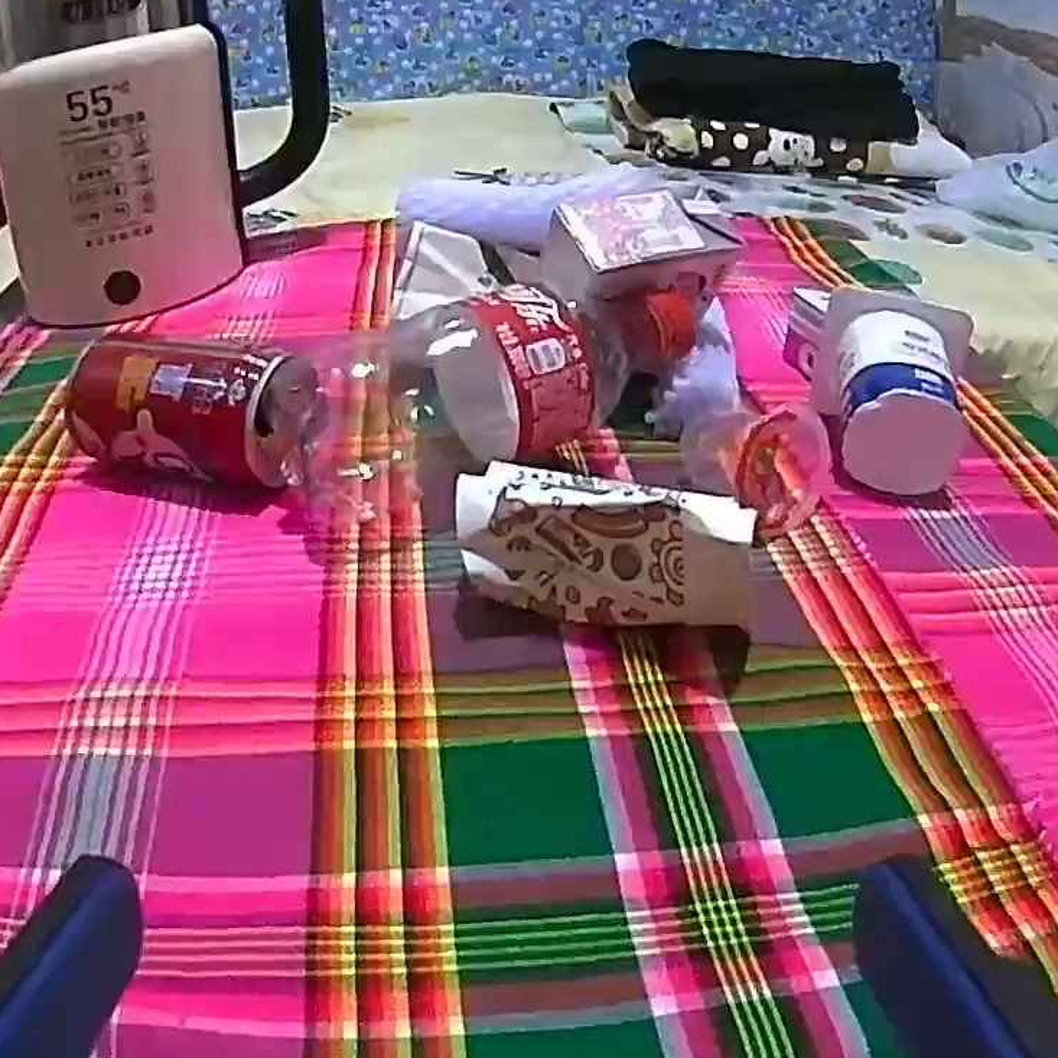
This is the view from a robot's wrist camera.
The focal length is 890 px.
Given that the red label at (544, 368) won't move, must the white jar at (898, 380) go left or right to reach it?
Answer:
left
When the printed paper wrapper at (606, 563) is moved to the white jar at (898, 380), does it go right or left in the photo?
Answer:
right
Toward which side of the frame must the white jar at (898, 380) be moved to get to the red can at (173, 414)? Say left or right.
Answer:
left
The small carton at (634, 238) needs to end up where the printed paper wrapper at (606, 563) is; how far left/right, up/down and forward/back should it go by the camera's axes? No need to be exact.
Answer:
2 cm left / 12 cm down / 7 cm back
